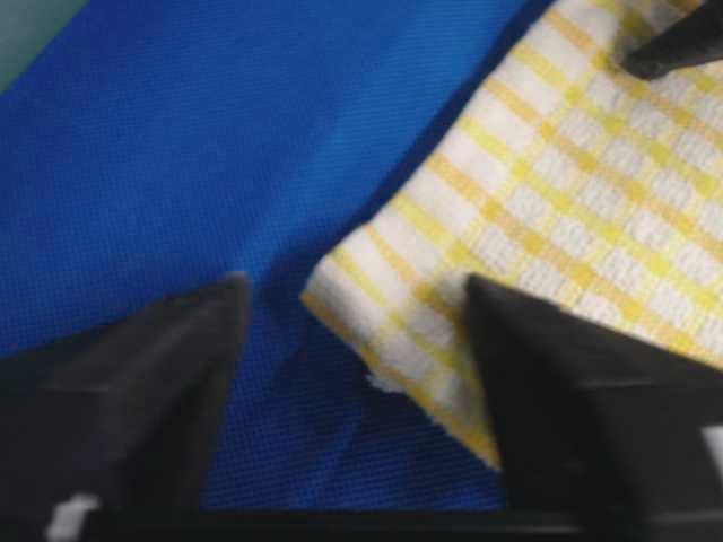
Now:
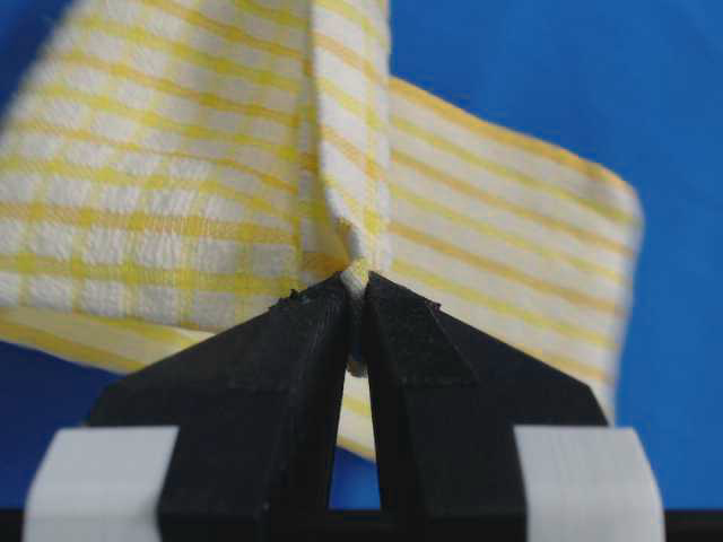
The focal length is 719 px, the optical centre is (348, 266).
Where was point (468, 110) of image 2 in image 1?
out of view
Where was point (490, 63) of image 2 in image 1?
out of view
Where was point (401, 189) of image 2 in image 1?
out of view
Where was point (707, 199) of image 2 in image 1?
out of view
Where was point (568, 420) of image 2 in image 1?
on the gripper
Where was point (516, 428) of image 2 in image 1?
on the gripper
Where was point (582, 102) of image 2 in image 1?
out of view
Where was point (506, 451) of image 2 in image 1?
on the gripper
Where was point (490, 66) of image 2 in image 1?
out of view
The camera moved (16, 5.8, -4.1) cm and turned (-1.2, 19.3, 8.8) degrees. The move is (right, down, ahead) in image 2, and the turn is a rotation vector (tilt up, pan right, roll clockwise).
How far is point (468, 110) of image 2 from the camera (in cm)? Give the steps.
Match in image 1: out of view, so can't triangulate
Depth by eye ≈ 28.0 cm
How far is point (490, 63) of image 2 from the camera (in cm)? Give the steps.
Match in image 1: out of view, so can't triangulate
Depth by eye ≈ 29.1 cm
